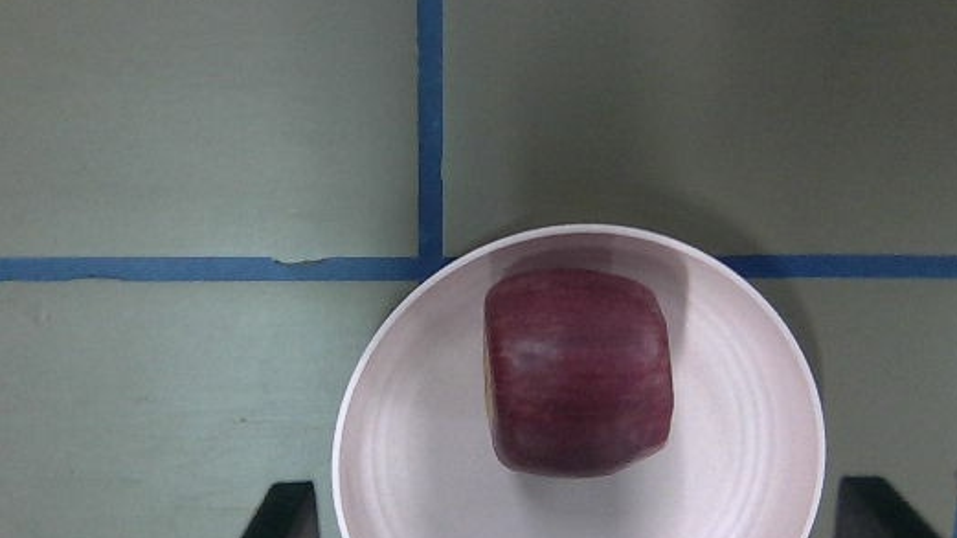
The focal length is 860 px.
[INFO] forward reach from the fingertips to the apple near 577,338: 0.134 m
